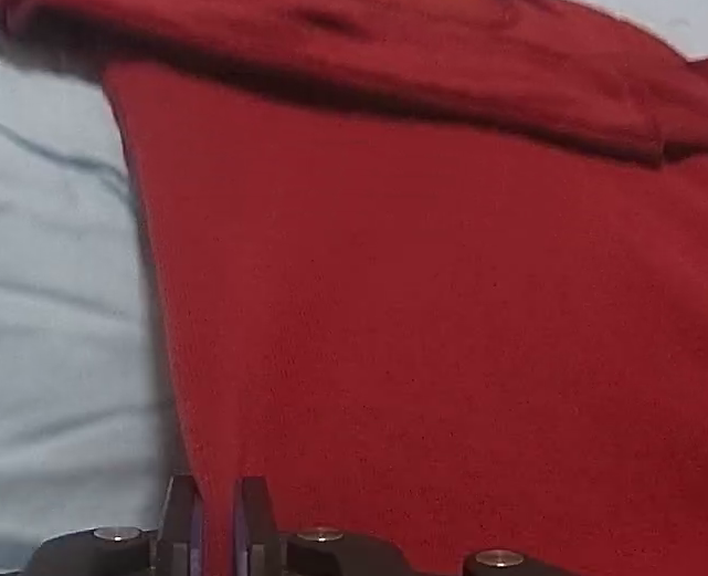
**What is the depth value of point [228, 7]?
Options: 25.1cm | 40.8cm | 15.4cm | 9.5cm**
40.8cm

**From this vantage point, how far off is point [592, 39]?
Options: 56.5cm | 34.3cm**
56.5cm

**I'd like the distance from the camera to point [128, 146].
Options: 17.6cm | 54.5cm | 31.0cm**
31.0cm

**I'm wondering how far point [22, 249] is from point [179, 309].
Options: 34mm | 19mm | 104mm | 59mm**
59mm

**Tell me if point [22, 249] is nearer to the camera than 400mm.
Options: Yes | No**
Yes

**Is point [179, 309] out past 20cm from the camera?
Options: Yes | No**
Yes

